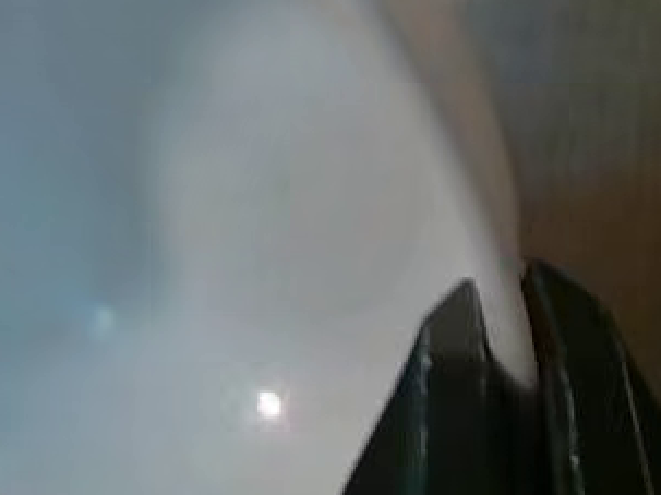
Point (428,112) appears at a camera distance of 76 millimetres.
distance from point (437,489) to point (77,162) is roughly 110 millimetres
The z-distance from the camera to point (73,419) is 175 millimetres.
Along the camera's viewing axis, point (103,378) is 174 millimetres out.
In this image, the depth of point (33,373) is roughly 177 millimetres.
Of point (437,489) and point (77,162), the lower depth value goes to point (437,489).
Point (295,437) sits 151 millimetres from the camera.
